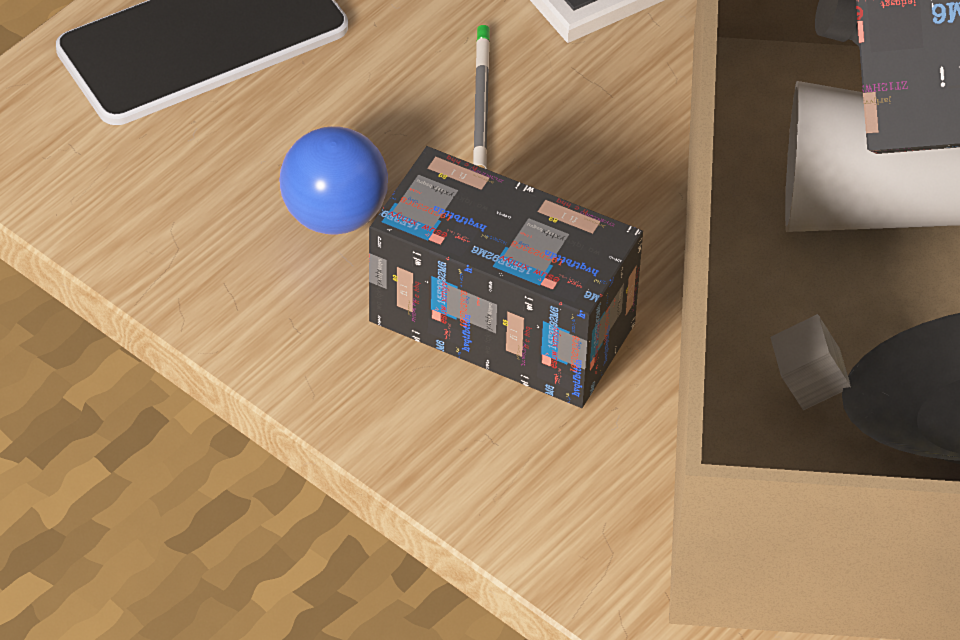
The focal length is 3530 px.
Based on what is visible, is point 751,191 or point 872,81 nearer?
point 872,81

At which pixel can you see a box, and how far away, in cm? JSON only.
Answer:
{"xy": [504, 276], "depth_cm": 174.7}

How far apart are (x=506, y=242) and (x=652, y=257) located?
0.403 feet

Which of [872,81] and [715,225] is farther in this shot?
[715,225]

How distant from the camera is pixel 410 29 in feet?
6.42

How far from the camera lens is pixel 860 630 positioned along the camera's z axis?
1702 millimetres

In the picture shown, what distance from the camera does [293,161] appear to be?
6.004ft

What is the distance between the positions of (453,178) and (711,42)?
148 mm

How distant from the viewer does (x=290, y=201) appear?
1834mm

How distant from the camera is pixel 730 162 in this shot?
6.220 ft

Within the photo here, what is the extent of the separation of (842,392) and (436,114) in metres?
0.30

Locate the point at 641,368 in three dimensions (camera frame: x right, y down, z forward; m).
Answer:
(0.083, 0.025, 1.809)

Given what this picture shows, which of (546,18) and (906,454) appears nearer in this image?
(906,454)

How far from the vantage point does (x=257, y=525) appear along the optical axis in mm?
2810

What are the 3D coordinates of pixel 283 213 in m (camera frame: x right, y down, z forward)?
(-0.104, -0.056, 1.870)

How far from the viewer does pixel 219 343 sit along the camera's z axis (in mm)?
1813

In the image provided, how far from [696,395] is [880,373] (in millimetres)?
161

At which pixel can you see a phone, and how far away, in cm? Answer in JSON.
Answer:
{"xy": [188, 48], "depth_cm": 193.3}

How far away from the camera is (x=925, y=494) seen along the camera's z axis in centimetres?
161.5
